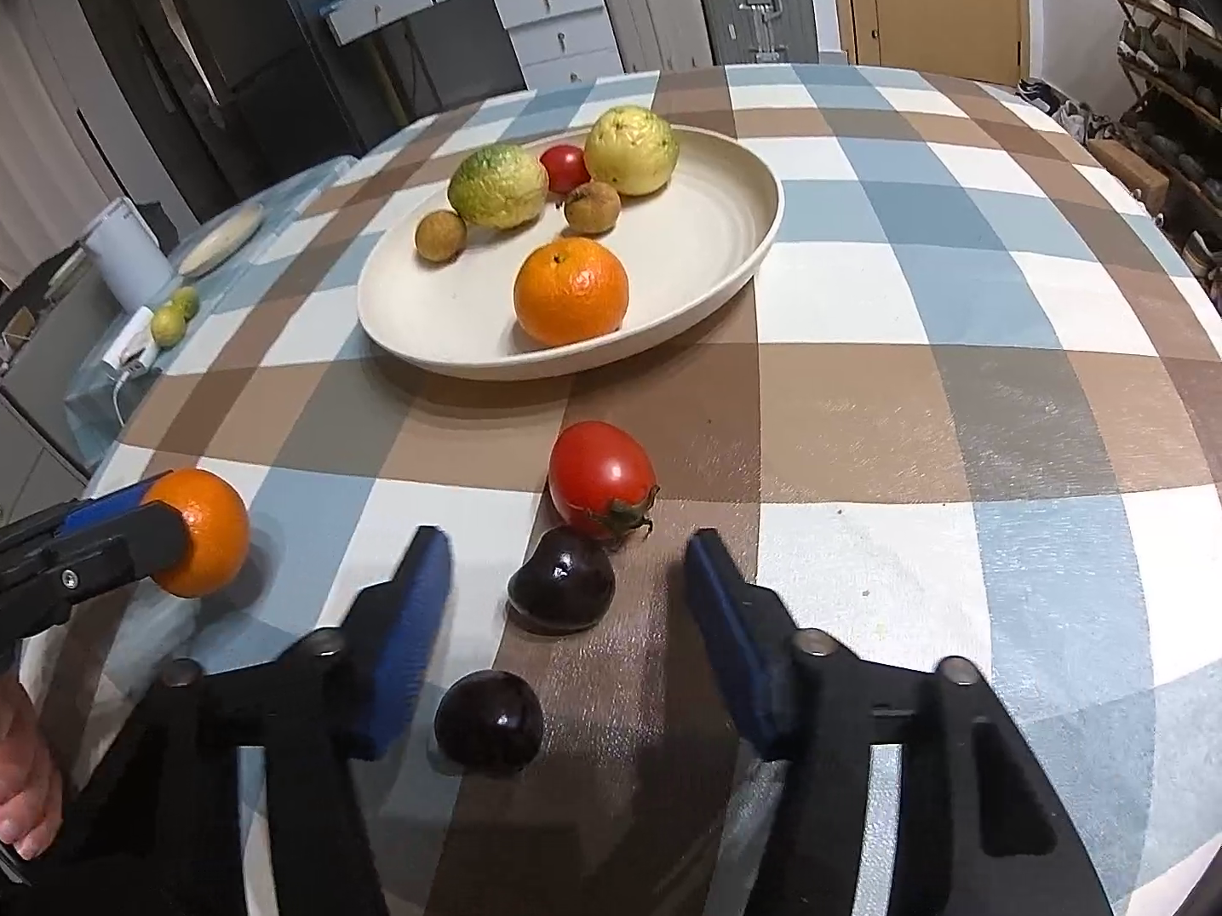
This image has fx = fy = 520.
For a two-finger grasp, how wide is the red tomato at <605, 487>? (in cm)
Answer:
That'd be about 2.8 centimetres.
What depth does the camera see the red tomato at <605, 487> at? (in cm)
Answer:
Depth: 12.7 centimetres.
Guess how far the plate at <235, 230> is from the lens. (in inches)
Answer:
The plate at <235, 230> sits about 29.9 inches away.
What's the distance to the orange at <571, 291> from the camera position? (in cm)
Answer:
About 17.0 centimetres from the camera.
